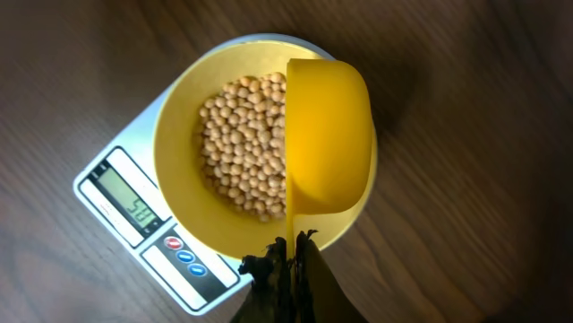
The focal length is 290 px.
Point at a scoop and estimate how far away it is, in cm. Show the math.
Pixel: (329, 130)
Edges: (286, 157), (371, 157)
Apparent size = 371 - 286 = 85 px
Real size ≈ 3.0 cm
Distance from the camera = focal length × real size / apparent size = 290 × 3.0 / 85 = 10.2 cm
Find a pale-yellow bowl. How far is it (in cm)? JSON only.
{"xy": [231, 232], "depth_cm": 17.8}
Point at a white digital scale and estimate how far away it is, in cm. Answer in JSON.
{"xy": [116, 191], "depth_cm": 22.6}
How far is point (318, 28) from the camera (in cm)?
22.4
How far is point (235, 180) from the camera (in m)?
0.190
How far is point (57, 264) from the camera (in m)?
0.255
